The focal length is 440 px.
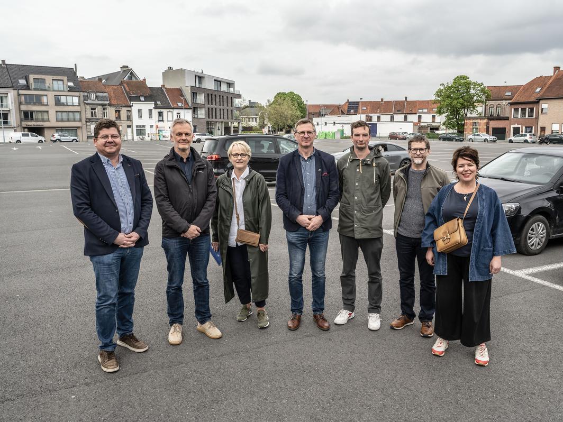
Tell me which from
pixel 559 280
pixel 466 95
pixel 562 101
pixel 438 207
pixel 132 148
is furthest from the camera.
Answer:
pixel 466 95

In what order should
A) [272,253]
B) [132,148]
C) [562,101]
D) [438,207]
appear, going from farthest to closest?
[562,101] → [132,148] → [272,253] → [438,207]

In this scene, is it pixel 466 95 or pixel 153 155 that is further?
pixel 466 95

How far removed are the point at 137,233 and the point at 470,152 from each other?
115 inches

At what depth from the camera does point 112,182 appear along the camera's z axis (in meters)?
3.72

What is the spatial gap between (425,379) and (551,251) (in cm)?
508

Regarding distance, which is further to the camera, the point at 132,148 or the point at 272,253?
the point at 132,148

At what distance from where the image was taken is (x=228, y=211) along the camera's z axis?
170 inches

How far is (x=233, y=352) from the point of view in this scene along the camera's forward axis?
3.95 m

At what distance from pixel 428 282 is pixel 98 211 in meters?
3.13

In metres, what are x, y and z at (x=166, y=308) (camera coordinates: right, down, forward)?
(-1.29, 1.10, 4.96)

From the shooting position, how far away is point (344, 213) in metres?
4.43

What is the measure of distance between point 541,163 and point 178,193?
22.1 ft

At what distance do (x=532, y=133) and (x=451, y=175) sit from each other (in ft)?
203

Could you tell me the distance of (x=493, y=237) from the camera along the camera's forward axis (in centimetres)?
371

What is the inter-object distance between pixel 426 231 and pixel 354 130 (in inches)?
47.3

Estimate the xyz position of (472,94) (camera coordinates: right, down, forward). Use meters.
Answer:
(34.42, -21.05, 78.96)

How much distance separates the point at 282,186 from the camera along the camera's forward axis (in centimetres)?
441

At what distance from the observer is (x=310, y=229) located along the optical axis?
426 cm

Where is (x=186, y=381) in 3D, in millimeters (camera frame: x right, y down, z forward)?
(-751, 1345, 3471)

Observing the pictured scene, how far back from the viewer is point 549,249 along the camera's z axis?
24.1 ft

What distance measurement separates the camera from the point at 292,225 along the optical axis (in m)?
4.37

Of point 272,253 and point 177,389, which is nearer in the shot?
point 177,389
